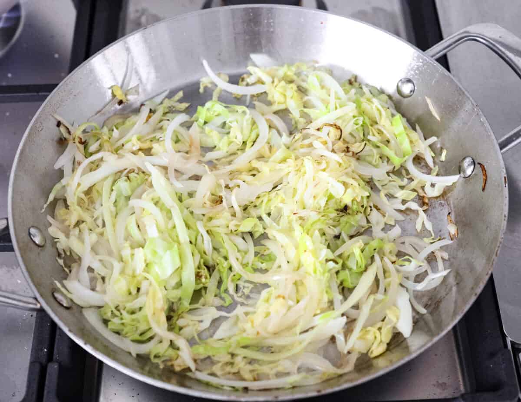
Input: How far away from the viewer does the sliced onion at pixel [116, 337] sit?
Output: Roughly 0.469 m.
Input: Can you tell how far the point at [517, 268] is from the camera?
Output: Roughly 0.515 m.
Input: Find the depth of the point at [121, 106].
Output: Roughly 0.568 m.
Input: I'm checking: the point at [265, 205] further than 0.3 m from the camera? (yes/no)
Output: Yes.
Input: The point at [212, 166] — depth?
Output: Roughly 0.537 m.
